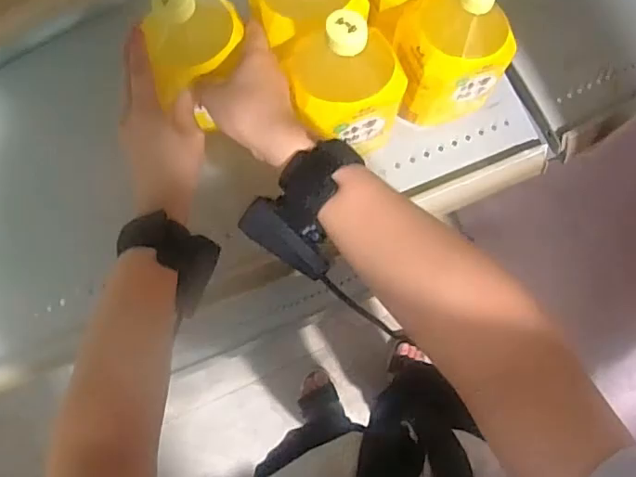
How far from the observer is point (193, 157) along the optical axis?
1.449ft

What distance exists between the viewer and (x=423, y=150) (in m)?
0.573

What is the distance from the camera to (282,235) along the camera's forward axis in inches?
15.44

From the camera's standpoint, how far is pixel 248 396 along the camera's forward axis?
1.291 meters

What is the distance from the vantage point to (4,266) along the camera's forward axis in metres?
0.538

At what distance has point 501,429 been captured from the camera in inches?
10.95

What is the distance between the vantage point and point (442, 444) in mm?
455

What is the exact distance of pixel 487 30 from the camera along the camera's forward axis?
425 millimetres

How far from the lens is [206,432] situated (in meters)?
1.239
